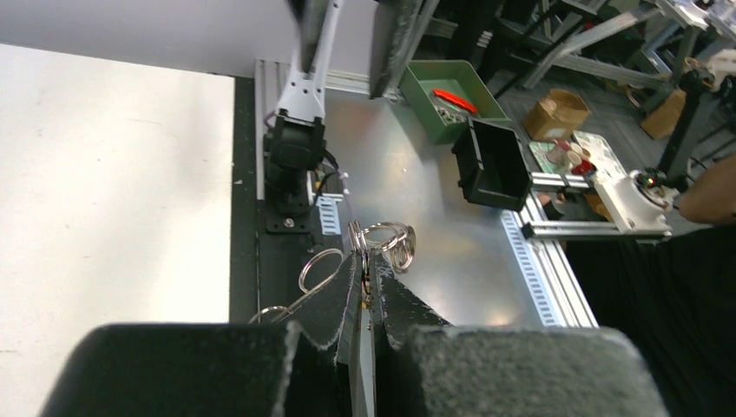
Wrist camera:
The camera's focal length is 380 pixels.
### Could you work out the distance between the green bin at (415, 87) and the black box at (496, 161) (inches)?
Roughly 9.2 in.

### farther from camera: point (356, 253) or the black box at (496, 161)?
My answer is the black box at (496, 161).

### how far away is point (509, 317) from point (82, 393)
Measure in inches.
I get 26.2 in.

